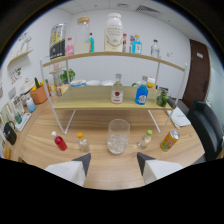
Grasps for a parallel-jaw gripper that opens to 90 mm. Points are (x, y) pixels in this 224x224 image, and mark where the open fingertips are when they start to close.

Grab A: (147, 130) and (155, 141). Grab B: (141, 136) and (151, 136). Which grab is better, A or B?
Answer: B

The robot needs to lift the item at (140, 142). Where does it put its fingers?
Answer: [[140, 136], [153, 139]]

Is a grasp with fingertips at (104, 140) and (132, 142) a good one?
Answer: No

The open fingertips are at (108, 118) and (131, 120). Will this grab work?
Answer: No

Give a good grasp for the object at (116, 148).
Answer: [[105, 131], [132, 133]]

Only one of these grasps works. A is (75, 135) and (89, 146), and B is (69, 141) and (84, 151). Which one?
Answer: A

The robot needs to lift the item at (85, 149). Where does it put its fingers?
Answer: [[75, 142], [88, 139]]

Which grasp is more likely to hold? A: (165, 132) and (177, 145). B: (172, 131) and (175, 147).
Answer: B

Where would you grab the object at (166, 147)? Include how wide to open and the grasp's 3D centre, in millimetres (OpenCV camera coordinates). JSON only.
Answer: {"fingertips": [[168, 130], [172, 147]], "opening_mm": 86, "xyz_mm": [238, 106, 284]}

